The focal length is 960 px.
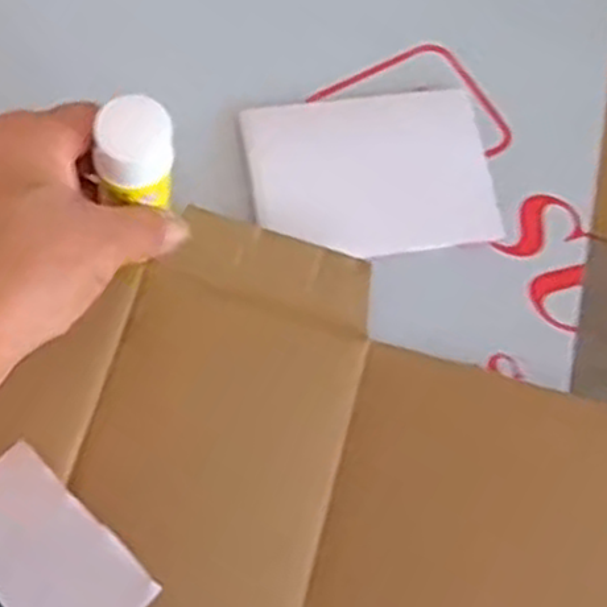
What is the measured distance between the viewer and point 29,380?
0.39m

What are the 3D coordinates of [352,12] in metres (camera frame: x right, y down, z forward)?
(0.034, -0.200, 0.649)

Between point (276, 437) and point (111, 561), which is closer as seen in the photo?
point (111, 561)

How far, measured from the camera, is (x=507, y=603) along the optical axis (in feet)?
1.30

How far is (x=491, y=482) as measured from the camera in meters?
0.41

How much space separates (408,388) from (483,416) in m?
0.03

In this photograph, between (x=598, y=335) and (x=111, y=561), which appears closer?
(x=111, y=561)

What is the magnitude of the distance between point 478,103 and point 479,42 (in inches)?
7.59

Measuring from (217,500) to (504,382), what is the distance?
0.429 feet

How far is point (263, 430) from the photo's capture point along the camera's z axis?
0.41 metres

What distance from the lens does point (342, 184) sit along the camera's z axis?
17.94 inches

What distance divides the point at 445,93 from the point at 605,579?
9.07 inches

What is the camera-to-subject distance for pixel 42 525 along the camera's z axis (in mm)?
366

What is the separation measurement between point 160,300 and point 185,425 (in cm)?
5.5

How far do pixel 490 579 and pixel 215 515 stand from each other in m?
0.11

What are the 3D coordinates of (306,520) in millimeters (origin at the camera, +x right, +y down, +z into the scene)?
(0, 88, 405)

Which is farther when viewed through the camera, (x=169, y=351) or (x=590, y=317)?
(x=590, y=317)

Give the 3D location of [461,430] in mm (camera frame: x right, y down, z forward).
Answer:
(64, 52, 414)

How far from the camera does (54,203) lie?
0.32 metres

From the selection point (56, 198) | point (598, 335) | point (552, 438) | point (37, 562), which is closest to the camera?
point (56, 198)

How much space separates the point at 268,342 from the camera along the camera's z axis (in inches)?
16.62

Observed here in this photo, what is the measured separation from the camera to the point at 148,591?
0.37m

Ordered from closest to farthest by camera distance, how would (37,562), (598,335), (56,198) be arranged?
(56,198)
(37,562)
(598,335)
